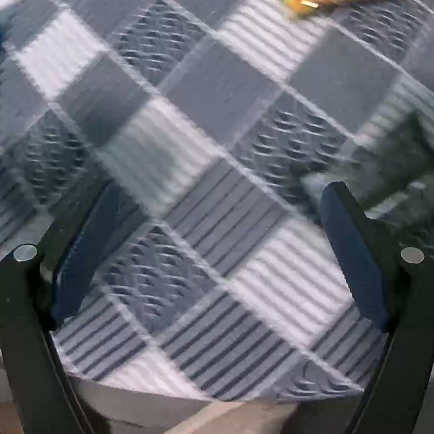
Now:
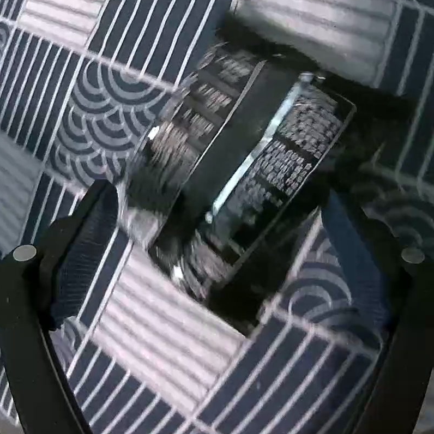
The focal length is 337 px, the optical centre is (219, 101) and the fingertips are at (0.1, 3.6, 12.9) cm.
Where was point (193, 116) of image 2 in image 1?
[366, 162]
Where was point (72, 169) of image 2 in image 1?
[251, 159]
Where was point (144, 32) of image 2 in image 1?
[333, 89]
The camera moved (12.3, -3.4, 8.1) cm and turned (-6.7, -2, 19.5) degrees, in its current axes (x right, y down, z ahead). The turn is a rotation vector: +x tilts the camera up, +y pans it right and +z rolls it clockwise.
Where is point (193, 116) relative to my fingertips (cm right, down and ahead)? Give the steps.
In image 1: (366, 162)
Lens distortion: too large to triangulate
Depth by eye ≈ 12.2 cm
Right of the camera = (x - centre x) · depth / focal length = (193 - 219) · 12.2 / 337 = -0.9 cm
Down from the camera = (y - centre y) · depth / focal length = (116 - 101) · 12.2 / 337 = 0.5 cm
Offset = (right, down, depth) - fingertips = (-0.9, 0.5, 12.2) - (0.1, 3.6, 12.9) = (-1.0, -3.1, -0.7) cm
Is that point where the fingertips would close? no
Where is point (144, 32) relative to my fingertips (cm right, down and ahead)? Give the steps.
In image 1: (333, 89)
Lens distortion: small
With the camera's turn undone = (333, 89) rotated by (6.7, 2, -19.5) degrees = (331, 9)
Disparity in x = 331 - 144 = 187 px
Pixels from centre = 331 - 219 = 112 px
Depth = (focal length · move right - pixels from centre · move ahead) / disparity = (337 · 12.3 - 112 · 8.1) / 187 = (4145.1 - 907.2) / 187 = 3237.9 / 187 = 17.3 cm
Right of the camera ≈ -4.0 cm
Down from the camera ≈ -3.7 cm
Offset = (right, down, depth) - fingertips = (-4.0, -3.7, 17.3) - (0.1, 3.6, 12.9) = (-4.1, -7.3, 4.4) cm
Is that point where the fingertips would close? no
